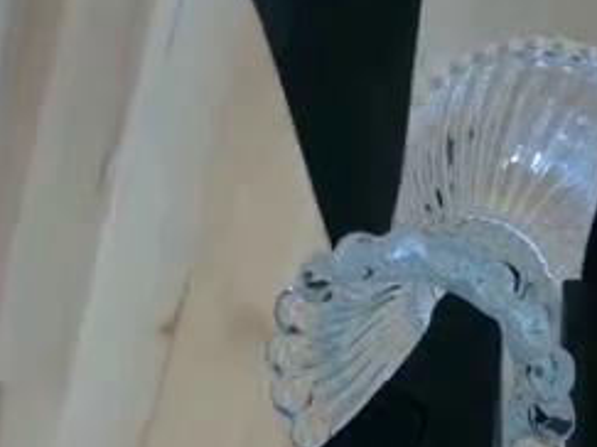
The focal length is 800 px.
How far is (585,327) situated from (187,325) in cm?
30.9

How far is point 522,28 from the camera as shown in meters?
0.322

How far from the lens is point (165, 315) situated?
15.17 inches

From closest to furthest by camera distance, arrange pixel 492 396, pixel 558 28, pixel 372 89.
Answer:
pixel 492 396 < pixel 372 89 < pixel 558 28

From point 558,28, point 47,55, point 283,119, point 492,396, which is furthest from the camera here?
point 47,55

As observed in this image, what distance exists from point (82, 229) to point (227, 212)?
0.072 m

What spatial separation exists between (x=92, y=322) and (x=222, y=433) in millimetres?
80

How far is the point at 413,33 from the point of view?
0.126m

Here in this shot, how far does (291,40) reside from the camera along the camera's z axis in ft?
0.374

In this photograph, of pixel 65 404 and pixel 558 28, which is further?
pixel 65 404

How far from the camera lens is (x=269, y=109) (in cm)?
36.3

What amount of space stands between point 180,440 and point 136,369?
3.8 centimetres

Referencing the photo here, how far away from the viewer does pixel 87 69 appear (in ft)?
1.286

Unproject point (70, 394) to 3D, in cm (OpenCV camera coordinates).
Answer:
(-10.3, 7.9, 40.4)

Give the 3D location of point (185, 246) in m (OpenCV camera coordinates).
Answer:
(-0.049, 0.010, 0.380)

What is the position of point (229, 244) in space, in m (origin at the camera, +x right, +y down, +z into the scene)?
(-0.029, 0.009, 0.372)

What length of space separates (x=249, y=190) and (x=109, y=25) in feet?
0.332

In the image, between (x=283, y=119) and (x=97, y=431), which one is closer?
(x=283, y=119)

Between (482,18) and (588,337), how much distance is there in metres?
0.268

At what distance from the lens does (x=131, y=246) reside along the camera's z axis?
38.9 cm

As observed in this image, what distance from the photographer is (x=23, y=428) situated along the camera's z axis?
414mm

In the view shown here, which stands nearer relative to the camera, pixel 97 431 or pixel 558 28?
pixel 558 28

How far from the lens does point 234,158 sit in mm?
369
